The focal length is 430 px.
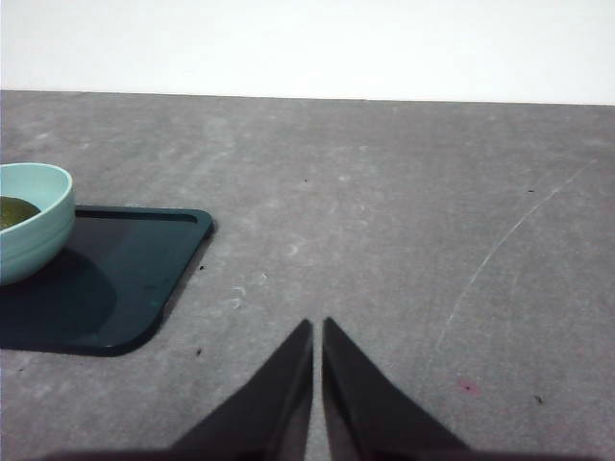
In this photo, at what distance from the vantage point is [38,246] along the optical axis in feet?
0.972

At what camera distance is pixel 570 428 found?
0.219 m

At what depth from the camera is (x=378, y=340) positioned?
10.63 inches

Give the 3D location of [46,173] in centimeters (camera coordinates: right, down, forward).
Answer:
(-21.6, -4.5, 35.0)

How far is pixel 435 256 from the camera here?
1.119 ft

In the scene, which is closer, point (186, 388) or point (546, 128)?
point (186, 388)

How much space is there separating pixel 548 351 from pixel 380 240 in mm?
146

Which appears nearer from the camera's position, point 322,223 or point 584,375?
point 584,375

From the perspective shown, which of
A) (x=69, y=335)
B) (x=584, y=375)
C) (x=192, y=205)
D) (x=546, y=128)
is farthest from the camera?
(x=546, y=128)

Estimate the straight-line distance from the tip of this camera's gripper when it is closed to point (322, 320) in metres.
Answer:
0.165

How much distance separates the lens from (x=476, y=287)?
0.309 metres

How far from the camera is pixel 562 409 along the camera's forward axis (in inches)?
8.99

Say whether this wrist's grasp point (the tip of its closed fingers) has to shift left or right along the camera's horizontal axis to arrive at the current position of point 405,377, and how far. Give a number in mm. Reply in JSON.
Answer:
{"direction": "right", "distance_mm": 50}

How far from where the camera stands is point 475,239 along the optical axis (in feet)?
1.179

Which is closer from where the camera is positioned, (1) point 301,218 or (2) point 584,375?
(2) point 584,375

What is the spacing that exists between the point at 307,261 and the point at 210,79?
0.471 meters

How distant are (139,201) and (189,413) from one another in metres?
0.251

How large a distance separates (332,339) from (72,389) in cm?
20.7

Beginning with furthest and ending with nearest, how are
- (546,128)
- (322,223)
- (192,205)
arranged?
(546,128) → (192,205) → (322,223)

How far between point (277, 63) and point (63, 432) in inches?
22.70

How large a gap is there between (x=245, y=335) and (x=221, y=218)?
148mm

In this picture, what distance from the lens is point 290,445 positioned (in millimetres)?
86

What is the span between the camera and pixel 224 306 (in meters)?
0.298

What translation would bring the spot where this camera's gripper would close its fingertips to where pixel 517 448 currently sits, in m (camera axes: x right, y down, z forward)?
(0.097, 0.077, 0.088)

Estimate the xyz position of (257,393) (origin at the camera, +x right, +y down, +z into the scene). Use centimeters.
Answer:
(-1.1, 3.1, 8.2)

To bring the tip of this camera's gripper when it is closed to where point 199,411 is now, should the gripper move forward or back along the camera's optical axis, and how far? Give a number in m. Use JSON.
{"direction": "forward", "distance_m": 0.109}

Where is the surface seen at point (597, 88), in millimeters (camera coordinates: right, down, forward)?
(409, -204, 630)
